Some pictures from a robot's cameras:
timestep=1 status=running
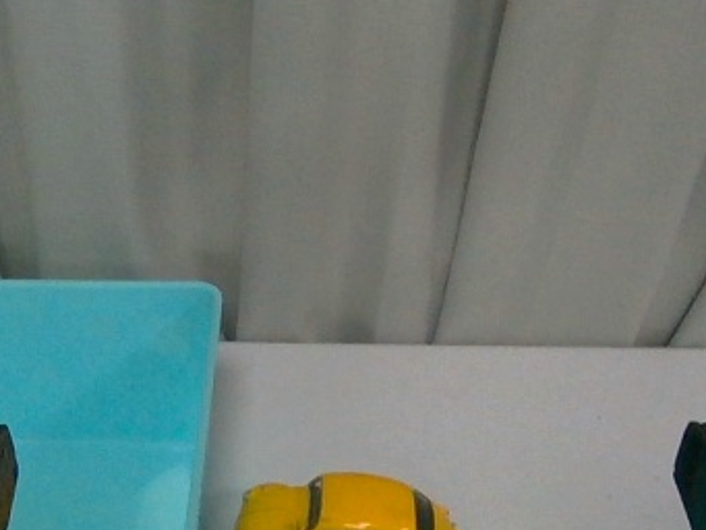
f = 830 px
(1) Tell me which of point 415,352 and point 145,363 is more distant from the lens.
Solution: point 415,352
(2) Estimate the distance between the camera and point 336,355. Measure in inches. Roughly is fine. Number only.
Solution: 21
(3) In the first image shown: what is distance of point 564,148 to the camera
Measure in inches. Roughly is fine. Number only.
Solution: 18
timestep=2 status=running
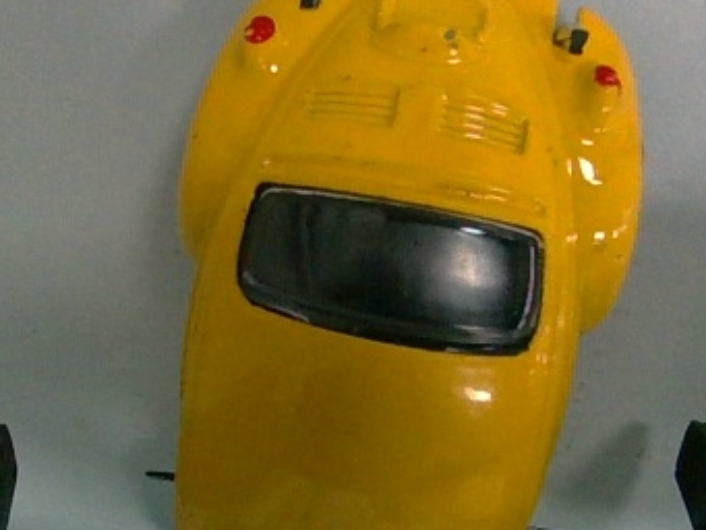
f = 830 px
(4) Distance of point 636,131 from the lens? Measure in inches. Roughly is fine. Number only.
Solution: 3
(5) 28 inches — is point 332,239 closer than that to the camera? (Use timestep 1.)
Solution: yes
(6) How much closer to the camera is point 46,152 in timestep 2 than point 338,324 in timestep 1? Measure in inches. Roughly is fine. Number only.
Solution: 17
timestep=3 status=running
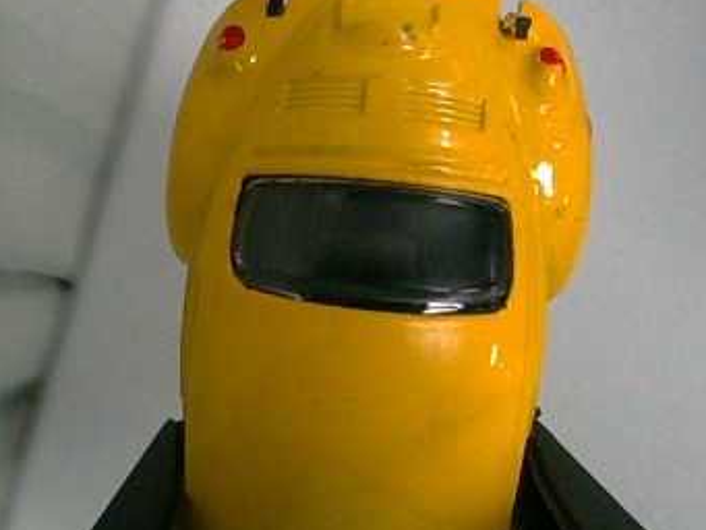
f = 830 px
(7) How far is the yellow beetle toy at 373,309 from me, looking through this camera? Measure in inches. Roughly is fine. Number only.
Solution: 3
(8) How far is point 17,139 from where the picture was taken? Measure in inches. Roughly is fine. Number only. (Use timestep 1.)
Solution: 18
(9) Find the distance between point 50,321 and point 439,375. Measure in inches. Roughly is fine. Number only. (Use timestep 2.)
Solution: 3
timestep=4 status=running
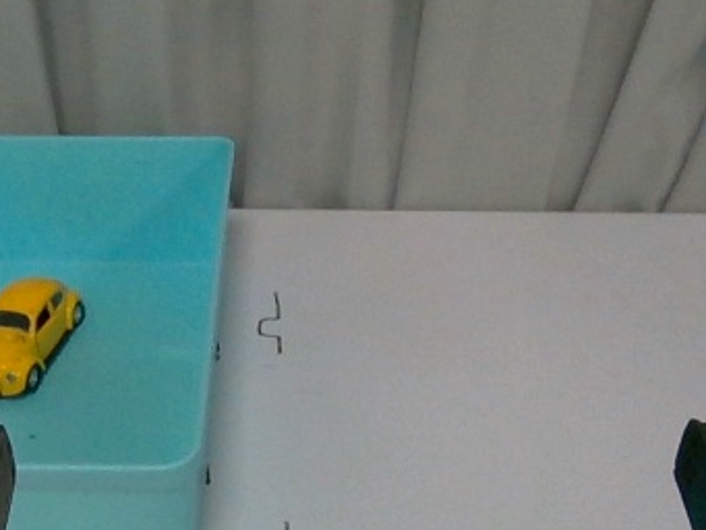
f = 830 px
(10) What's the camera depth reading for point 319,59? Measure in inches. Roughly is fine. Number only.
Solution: 23
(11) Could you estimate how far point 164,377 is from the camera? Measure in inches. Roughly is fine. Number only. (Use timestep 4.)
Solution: 19
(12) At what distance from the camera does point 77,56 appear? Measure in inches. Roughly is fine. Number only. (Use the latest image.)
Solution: 23
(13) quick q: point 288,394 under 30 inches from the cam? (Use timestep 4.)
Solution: yes
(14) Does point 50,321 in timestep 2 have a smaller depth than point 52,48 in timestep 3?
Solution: yes
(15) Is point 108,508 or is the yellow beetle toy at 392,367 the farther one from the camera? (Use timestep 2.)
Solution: point 108,508
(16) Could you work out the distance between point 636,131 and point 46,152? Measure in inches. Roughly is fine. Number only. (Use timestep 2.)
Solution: 3
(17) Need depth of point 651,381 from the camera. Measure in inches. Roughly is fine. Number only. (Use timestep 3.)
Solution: 11
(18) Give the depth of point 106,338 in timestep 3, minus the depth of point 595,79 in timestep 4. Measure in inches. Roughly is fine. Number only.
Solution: -13
